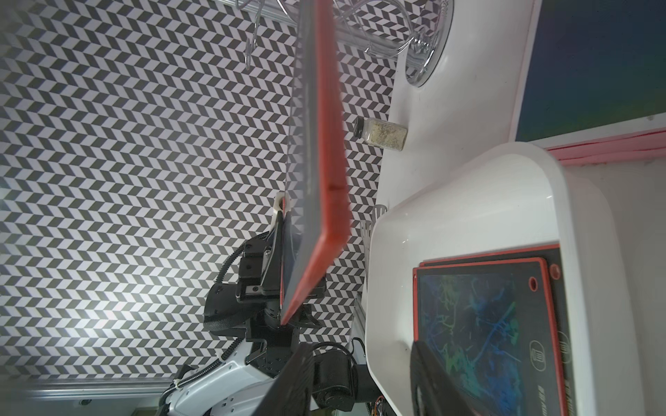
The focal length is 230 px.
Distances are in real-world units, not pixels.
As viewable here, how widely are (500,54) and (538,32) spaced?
0.05 meters

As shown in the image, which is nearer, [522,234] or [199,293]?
[522,234]

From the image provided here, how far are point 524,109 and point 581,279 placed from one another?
0.17m

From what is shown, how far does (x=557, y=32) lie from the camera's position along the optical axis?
201mm

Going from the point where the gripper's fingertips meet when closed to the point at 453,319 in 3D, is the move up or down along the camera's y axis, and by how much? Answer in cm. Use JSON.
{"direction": "down", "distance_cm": 7.0}

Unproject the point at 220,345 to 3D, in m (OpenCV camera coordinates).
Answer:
(-0.375, 0.378, 0.715)

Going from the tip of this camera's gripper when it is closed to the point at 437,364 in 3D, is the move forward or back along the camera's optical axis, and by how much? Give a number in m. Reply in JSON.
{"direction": "back", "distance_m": 0.024}

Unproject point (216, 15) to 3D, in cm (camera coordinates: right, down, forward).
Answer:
(-32.3, -47.3, 59.5)

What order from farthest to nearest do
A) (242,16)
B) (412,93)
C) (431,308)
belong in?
(242,16)
(412,93)
(431,308)

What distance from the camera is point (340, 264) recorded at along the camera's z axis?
75.1 cm

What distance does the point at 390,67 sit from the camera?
0.68 m

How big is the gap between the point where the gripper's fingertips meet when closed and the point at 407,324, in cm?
36.0

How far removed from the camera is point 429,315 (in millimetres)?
332

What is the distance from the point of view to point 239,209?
67.2 cm

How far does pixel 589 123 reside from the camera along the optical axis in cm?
17.3

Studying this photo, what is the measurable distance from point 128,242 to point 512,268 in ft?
2.72

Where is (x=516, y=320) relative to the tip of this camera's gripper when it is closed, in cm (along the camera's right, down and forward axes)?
(15.3, 3.7, 11.1)

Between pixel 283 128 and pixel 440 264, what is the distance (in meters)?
0.54

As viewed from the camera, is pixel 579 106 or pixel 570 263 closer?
pixel 570 263

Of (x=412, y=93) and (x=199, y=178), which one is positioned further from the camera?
(x=199, y=178)

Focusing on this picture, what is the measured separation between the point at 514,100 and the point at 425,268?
224mm

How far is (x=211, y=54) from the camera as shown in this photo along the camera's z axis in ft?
1.98

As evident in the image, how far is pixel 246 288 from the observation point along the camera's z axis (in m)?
0.28

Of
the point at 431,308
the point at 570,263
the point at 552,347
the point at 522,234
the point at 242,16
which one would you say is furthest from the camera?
the point at 242,16

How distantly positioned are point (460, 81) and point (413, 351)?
1.217 ft

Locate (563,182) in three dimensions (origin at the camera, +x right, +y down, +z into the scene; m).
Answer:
(0.126, -0.017, 0.133)

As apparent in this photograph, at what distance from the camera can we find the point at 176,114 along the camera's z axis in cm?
60.5
